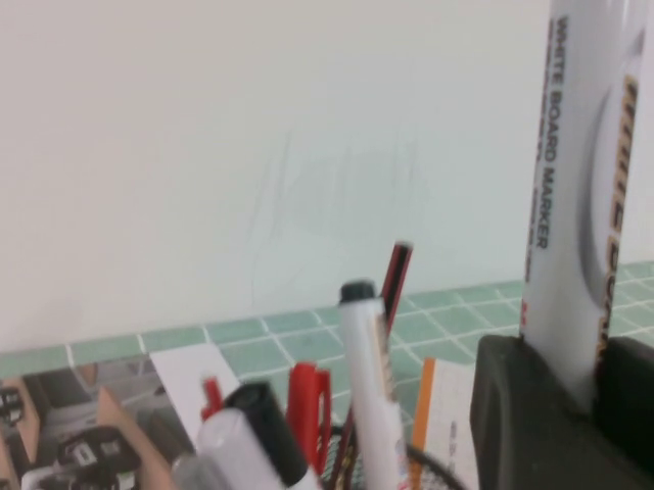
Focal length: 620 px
1. How far from the spot at pixel (508, 412) is the spot at pixel (273, 128)? I need it in m.
0.370
2. Under 0.04 m from the camera, the spot at pixel (508, 412)? (Y/N)
N.
3. Measure how much further back the spot at pixel (335, 70) is relative to the spot at pixel (28, 161). I need it in m.
0.066
4. What is the distance between the camera and the spot at pixel (178, 56)? I need it in m.
0.380
5. How far off is the spot at pixel (185, 148) from whoever took this picture? I need it in m.
0.409
6. More than 0.5 m between the camera and the spot at pixel (69, 22)? (Y/N)
N.
7. need distance the spot at pixel (178, 56) to the spot at pixel (28, 161)
I need it in m.
0.109
8. how far away is the spot at pixel (273, 128) from the camera in this shot
I need it in m.
0.432
